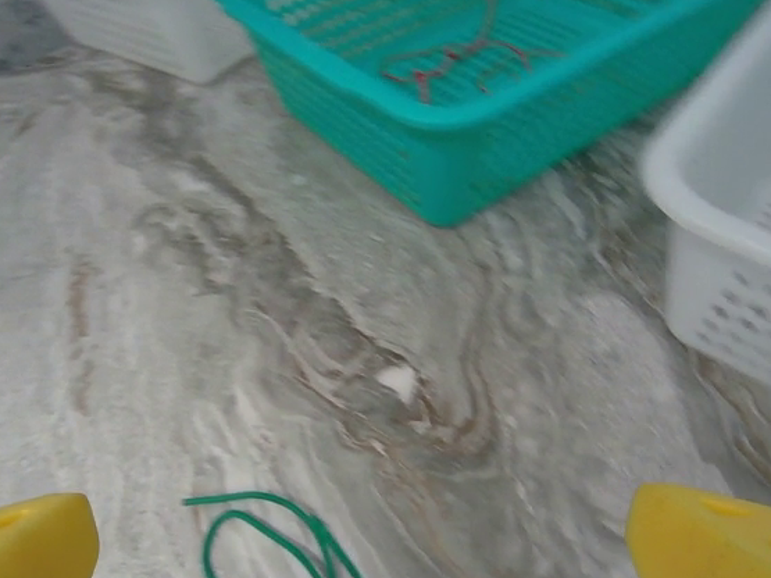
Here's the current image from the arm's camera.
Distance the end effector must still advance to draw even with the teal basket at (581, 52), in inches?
9 inches
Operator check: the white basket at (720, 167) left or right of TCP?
Right
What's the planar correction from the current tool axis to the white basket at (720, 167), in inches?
Right: 7 inches, up: 1 inch
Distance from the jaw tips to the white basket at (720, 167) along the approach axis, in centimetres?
19 centimetres
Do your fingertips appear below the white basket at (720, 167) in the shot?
Yes
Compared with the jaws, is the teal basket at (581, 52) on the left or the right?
Right
